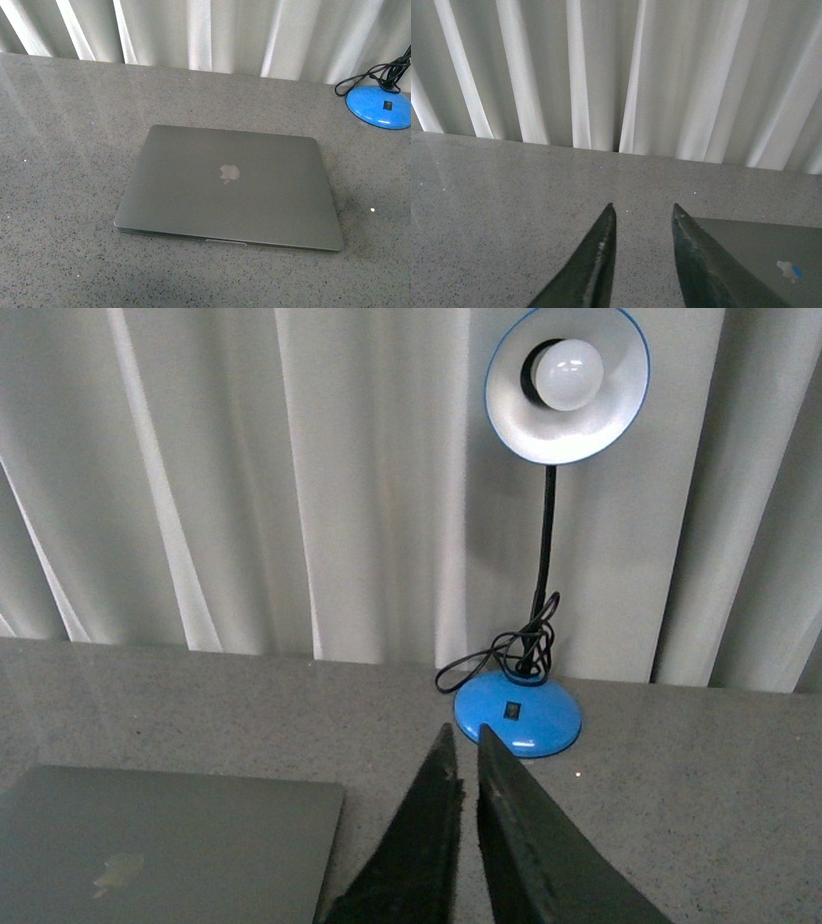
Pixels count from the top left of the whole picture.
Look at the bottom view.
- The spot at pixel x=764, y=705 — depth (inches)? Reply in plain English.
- The range from the camera to the spot at pixel x=764, y=705 is 23.4 in.
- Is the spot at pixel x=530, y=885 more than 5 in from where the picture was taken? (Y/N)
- N
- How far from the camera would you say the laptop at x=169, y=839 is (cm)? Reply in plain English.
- The laptop at x=169, y=839 has a depth from the camera of 42.3 cm.
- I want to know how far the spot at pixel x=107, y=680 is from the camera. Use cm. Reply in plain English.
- The distance between the lens and the spot at pixel x=107, y=680 is 63.3 cm.
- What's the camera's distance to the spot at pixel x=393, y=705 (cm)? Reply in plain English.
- The spot at pixel x=393, y=705 sits 59.4 cm from the camera.
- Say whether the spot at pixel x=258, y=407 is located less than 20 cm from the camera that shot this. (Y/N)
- N
